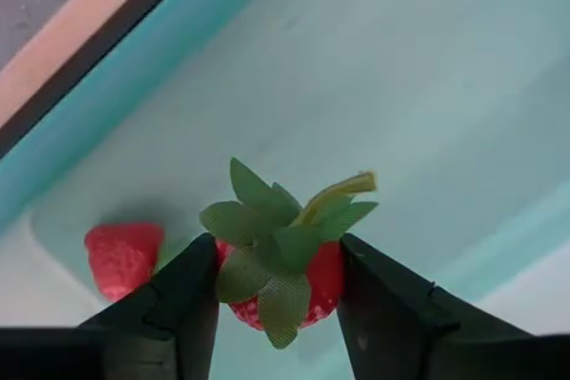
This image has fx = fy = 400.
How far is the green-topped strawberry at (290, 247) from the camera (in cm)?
9.6
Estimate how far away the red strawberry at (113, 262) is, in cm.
15.4
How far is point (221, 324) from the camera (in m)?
0.186
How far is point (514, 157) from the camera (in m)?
0.166
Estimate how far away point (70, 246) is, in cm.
17.1
